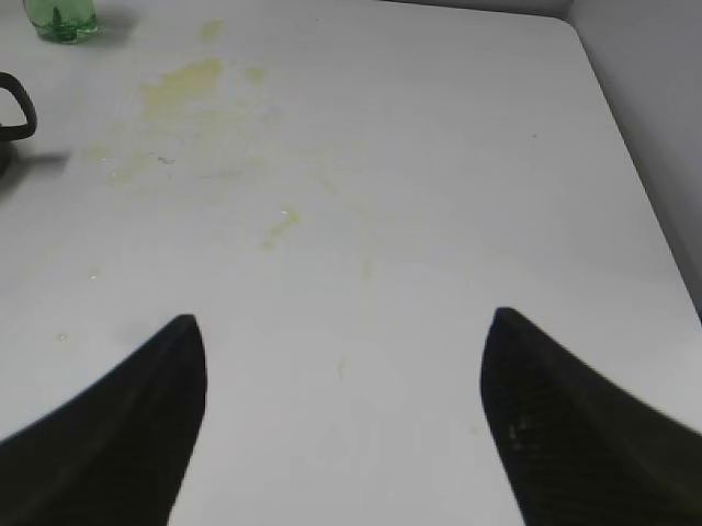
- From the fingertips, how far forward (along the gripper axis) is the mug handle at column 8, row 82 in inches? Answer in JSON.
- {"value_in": 11.6}
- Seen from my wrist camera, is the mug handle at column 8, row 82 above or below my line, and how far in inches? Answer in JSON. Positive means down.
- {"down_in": -0.7}
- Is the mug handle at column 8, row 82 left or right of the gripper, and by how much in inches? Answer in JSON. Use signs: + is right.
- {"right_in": -9.1}
